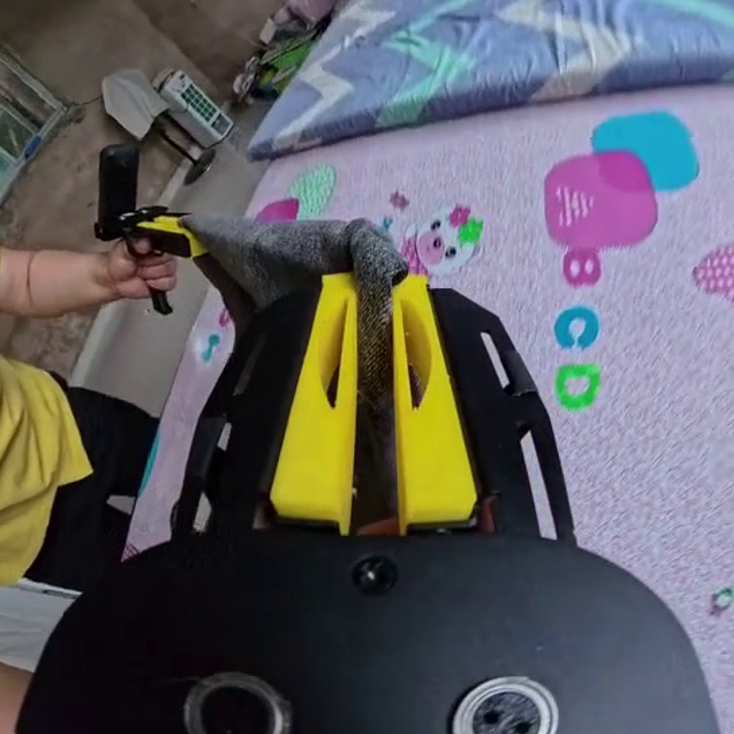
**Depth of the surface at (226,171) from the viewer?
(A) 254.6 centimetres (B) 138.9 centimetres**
(A)

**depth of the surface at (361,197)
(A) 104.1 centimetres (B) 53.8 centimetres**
(B)

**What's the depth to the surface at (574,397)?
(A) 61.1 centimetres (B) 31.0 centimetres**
(B)

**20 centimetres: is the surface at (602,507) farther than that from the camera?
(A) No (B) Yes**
(B)

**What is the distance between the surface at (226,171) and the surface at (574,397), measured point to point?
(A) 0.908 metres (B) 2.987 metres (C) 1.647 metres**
(B)

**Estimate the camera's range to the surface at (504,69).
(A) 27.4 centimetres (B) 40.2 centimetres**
(B)

